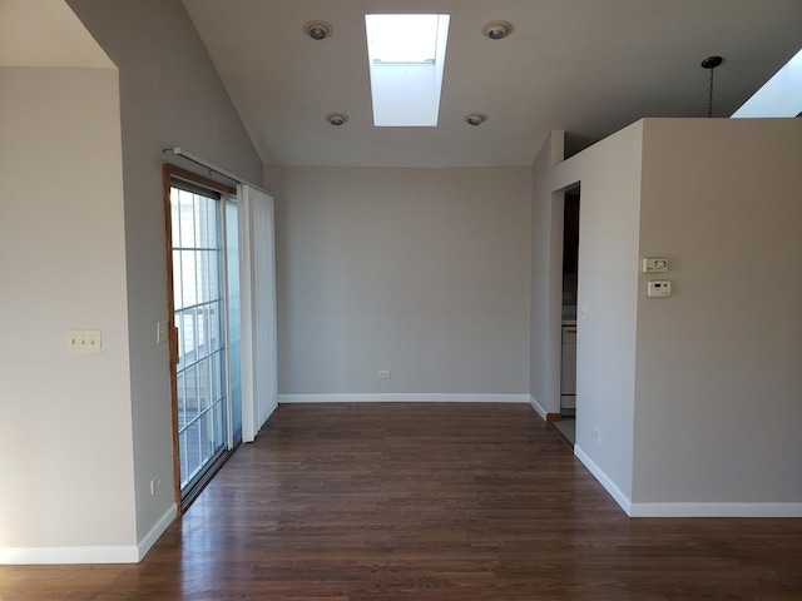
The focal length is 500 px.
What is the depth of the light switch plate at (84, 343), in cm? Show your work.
Endpoints: (67, 342), (101, 342)
True size ≈ 17.2 cm
Size in pixels = 101 − 67 = 34 px
Depth = focal length × true size / size in pixels = 500 × 17.2 / 34 = 252.9 cm
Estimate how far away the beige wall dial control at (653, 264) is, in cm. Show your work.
Endpoints: (641, 264), (668, 264)
True size ≈ 15.6 cm
Size in pixels = 668 − 641 = 27 px
Depth = focal length × true size / size in pixels = 500 × 15.6 / 27 = 288.9 cm
